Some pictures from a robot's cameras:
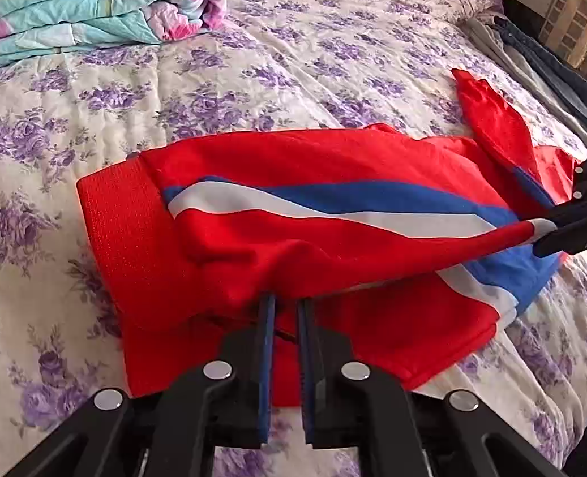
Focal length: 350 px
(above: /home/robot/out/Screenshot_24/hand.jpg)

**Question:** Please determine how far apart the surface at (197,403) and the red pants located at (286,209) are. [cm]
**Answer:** approx 9.5 cm

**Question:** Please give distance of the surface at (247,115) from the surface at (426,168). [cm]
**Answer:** Somewhere around 14.7 cm.

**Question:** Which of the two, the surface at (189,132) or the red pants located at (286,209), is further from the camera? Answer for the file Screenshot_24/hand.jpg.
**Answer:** Looks like the surface at (189,132).

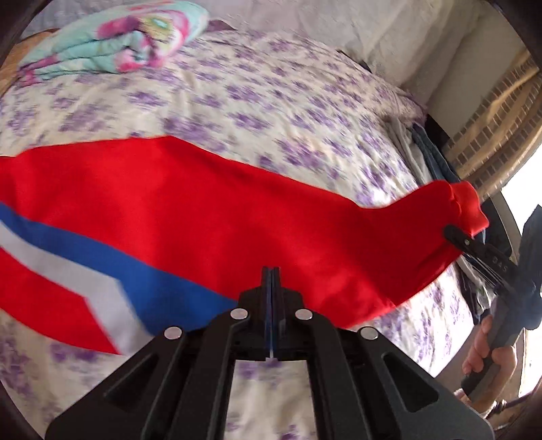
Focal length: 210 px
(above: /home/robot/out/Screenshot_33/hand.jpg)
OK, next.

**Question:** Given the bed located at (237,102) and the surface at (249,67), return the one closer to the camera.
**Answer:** Should be the bed located at (237,102).

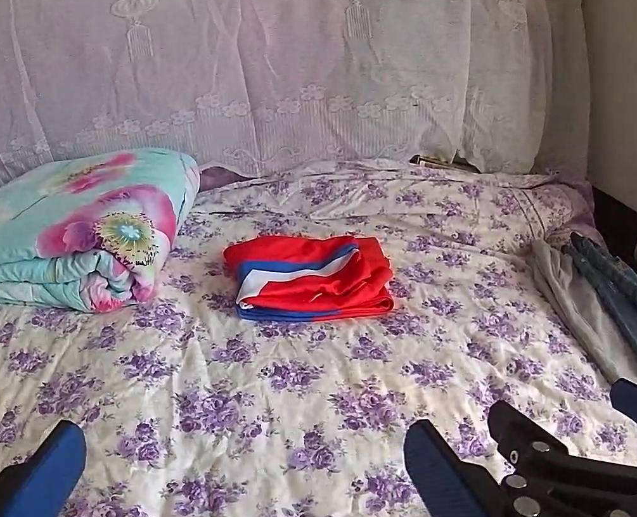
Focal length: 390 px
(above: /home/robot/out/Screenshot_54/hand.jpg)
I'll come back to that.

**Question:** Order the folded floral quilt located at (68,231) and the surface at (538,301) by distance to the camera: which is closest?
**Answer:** The folded floral quilt located at (68,231) is closest.

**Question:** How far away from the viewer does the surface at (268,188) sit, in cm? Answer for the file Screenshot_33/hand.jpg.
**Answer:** 21.4 cm.

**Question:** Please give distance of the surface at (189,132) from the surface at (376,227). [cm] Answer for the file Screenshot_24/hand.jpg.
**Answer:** ~16.8 cm

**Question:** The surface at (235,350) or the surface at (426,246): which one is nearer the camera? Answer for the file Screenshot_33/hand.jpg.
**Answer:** The surface at (235,350).

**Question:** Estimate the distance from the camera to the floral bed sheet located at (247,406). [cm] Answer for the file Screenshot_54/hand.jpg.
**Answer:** It's 36.1 cm away.

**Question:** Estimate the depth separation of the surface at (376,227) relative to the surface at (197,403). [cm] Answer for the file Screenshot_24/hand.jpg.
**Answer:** Around 9.4 cm, I think.

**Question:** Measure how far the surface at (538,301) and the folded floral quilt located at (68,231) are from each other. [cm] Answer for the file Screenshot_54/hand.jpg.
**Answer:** About 74.5 cm.

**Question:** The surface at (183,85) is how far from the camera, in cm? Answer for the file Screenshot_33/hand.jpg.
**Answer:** 27.6 cm.

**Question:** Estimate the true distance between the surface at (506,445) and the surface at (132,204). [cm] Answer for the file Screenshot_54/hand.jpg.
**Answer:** Approximately 54.3 cm.

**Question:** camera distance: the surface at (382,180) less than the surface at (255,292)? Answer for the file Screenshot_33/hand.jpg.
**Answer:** no

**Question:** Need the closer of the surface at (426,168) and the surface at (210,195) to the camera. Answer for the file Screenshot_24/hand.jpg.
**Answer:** the surface at (210,195)

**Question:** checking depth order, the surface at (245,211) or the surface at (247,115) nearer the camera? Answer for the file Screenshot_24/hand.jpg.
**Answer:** The surface at (245,211) is closest.

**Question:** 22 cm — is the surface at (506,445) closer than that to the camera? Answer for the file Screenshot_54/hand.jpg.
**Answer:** yes

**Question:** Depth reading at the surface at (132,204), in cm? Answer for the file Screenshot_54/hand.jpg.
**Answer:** I'd say 51.9 cm.

